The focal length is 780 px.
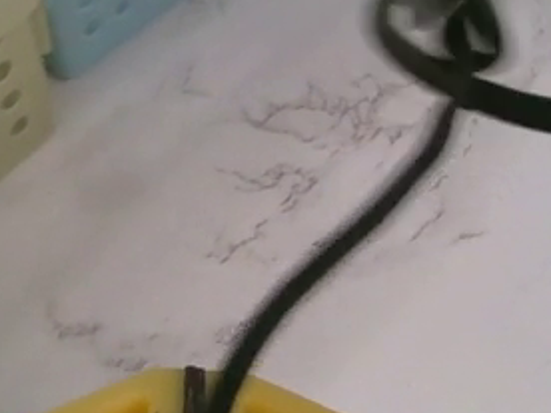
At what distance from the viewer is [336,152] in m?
0.28

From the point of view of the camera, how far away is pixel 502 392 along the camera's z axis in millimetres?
247

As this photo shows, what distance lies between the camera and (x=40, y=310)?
24.7 cm

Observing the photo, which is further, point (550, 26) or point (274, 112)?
point (550, 26)

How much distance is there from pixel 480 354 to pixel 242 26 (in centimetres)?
15.0

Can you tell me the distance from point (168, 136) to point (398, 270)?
9.3 cm

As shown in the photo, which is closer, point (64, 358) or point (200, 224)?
point (64, 358)

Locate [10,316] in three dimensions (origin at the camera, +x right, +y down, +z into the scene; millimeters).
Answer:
(-85, 36, 245)

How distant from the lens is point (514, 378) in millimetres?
249

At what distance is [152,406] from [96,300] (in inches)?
6.89

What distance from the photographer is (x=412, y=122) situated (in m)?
0.29

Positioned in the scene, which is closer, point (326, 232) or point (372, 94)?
point (326, 232)

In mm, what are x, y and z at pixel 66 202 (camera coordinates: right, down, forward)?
(-73, -1, 265)

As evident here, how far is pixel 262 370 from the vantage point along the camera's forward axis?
0.24m

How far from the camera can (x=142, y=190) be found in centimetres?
27.0

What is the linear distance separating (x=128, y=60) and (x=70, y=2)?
0.05m

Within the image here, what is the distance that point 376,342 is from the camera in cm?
25.1
